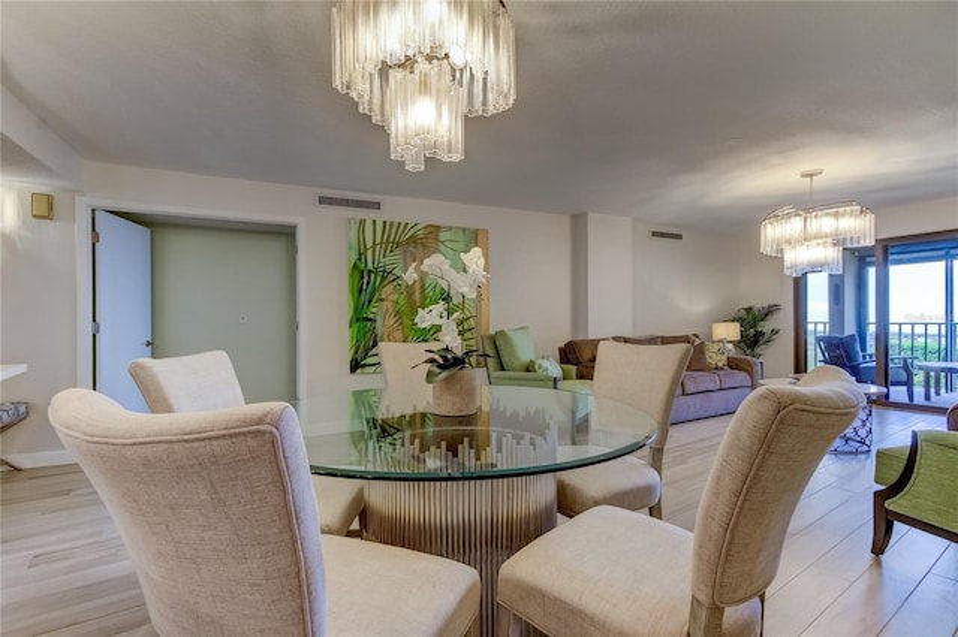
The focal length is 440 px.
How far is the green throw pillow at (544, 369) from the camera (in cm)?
455.1
